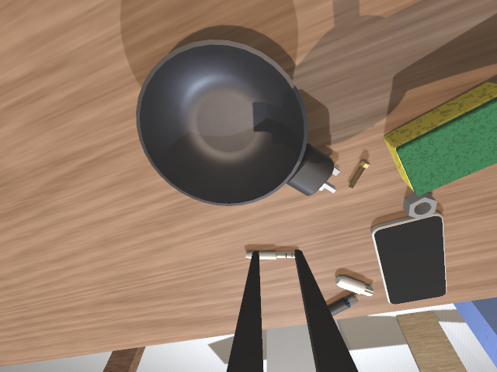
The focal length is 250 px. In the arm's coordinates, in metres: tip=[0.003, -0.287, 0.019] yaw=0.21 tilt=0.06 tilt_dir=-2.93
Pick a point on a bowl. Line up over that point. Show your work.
Bowl: pixel (221, 122)
Where the gripper would land: (272, 161)
Gap right in the picture ≈ -0.048 m
Gap up in the picture ≈ 0.036 m
Picture right, in the arm's axes = (cos(yaw), sin(yaw)) = (cos(0.21), sin(0.21)) = (0.978, 0.208)
Picture up, in the arm's axes = (-sin(yaw), cos(yaw)) = (-0.208, 0.978)
Move = gap right × picture right + gap up × picture up = -0.048 × (0.978, 0.208) + 0.036 × (-0.208, 0.978) = (-0.054, 0.025) m
Goal = tip + move = (0.003, -0.287) + (-0.054, 0.025) = (-0.051, -0.262) m
Length of the move = √((-0.054)² + 0.025²) = 0.060 m
Lined up before moving (within 0.02 m)? 0.060 ≥ 0.02, so no
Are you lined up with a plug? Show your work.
Plug: pixel (314, 172)
Where the gripper would land: (272, 161)
Gap right in the picture ≈ 0.036 m
Gap up in the picture ≈ -0.003 m
Picture right, in the arm's axes = (cos(yaw), sin(yaw)) = (cos(0.21), sin(0.21)) = (0.978, 0.208)
Picture up, in the arm's axes = (-sin(yaw), cos(yaw)) = (-0.208, 0.978)
Move = gap right × picture right + gap up × picture up = 0.036 × (0.978, 0.208) + (-0.003) × (-0.208, 0.978) = (0.036, 0.005) m
Goal = tip + move = (0.003, -0.287) + (0.036, 0.005) = (0.039, -0.282) m
Length of the move = √(0.036² + 0.005²) = 0.036 m
Lined up (within 0.02 m)? 0.036 ≥ 0.02, so no
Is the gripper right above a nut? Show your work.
Nut: pixel (422, 208)
Where the gripper would land: (272, 161)
Gap right in the picture ≈ 0.162 m
Gap up in the picture ≈ -0.065 m
Picture right, in the arm's axes = (cos(yaw), sin(yaw)) = (cos(0.21), sin(0.21)) = (0.978, 0.208)
Picture up, in the arm's axes = (-sin(yaw), cos(yaw)) = (-0.208, 0.978)
Move = gap right × picture right + gap up × picture up = 0.162 × (0.978, 0.208) + (-0.065) × (-0.208, 0.978) = (0.172, -0.030) m
Goal = tip + move = (0.003, -0.287) + (0.172, -0.030) = (0.175, -0.317) m
Length of the move = √(0.172² + (-0.030)²) = 0.175 m
Lined up (within 0.02 m)? 0.175 ≥ 0.02, so no
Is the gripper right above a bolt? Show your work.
Bolt: pixel (359, 173)
Where the gripper would land: (272, 161)
Gap right in the picture ≈ 0.088 m
Gap up in the picture ≈ -0.020 m
Picture right, in the arm's axes = (cos(yaw), sin(yaw)) = (cos(0.21), sin(0.21)) = (0.978, 0.208)
Picture up, in the arm's axes = (-sin(yaw), cos(yaw)) = (-0.208, 0.978)
Move = gap right × picture right + gap up × picture up = 0.088 × (0.978, 0.208) + (-0.020) × (-0.208, 0.978) = (0.090, -0.001) m
Goal = tip + move = (0.003, -0.287) + (0.090, -0.001) = (0.093, -0.288) m
Length of the move = √(0.090² + (-0.001)²) = 0.090 m
Lined up (within 0.02 m)? 0.090 ≥ 0.02, so no
